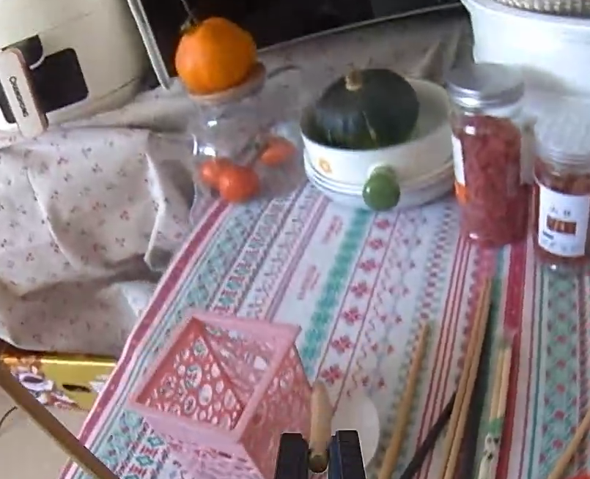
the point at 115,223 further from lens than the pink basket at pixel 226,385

yep

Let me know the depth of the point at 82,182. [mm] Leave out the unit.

665

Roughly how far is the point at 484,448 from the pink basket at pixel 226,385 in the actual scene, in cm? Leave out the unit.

17.3

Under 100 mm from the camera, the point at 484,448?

nope

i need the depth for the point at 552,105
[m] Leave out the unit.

0.399

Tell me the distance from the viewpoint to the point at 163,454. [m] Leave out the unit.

0.364

